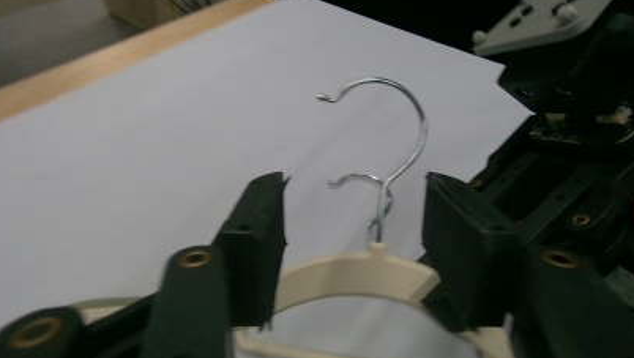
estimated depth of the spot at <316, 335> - 208 millimetres.
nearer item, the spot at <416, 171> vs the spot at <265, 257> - The spot at <265, 257>.
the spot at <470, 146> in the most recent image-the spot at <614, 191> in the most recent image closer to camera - The spot at <614, 191> in the most recent image.
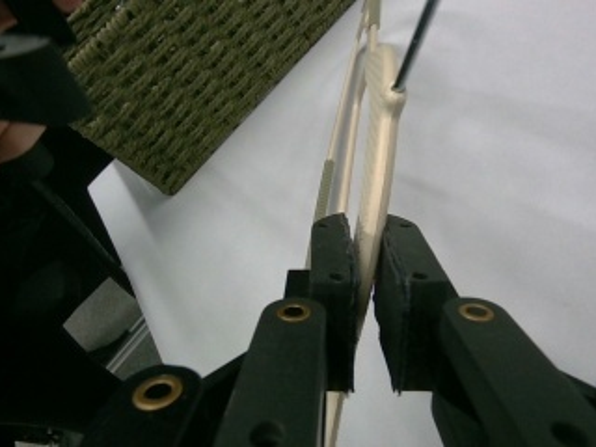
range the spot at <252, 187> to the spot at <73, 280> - 220 millimetres.
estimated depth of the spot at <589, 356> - 126 millimetres.
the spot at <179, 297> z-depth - 275 millimetres.
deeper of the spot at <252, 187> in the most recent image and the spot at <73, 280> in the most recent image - The spot at <73, 280> in the most recent image.
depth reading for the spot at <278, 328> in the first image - 209 millimetres.
